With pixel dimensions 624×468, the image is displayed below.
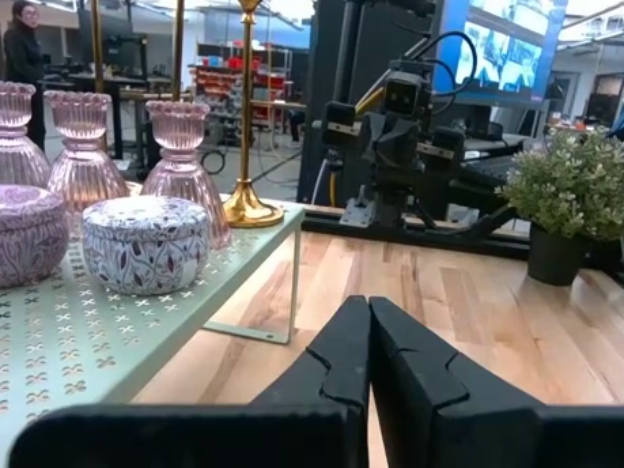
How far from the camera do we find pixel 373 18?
45.16 inches

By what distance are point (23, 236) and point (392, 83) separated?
474 mm

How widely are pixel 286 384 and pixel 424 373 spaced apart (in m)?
0.021

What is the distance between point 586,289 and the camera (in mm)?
604

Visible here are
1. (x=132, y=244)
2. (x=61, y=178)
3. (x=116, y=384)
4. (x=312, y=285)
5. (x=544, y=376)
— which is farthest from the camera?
(x=312, y=285)

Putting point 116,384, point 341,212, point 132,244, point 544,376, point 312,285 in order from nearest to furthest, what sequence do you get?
point 116,384 < point 132,244 < point 544,376 < point 312,285 < point 341,212

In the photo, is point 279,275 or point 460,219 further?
point 460,219

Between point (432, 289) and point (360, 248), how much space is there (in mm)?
144

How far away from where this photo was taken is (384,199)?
0.740 metres

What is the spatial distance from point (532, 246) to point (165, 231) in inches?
21.65

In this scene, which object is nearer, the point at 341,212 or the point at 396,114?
the point at 396,114

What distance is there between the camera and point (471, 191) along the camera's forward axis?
776 millimetres

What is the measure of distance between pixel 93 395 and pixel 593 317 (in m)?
0.565

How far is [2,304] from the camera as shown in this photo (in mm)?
201

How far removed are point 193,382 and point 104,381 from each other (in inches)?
8.31

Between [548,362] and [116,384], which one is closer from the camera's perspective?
[116,384]

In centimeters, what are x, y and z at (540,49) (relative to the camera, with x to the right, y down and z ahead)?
(56.2, -45.3, 105.8)

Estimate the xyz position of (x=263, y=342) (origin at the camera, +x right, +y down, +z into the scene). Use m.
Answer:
(-0.046, 0.103, 0.419)

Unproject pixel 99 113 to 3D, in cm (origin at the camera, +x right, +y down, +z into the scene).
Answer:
(-13.9, -7.9, 29.4)

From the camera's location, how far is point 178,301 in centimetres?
21.7

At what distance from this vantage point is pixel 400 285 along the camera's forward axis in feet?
1.847

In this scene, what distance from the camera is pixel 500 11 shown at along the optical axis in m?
0.932

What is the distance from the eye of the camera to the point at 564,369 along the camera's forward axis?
16.49 inches
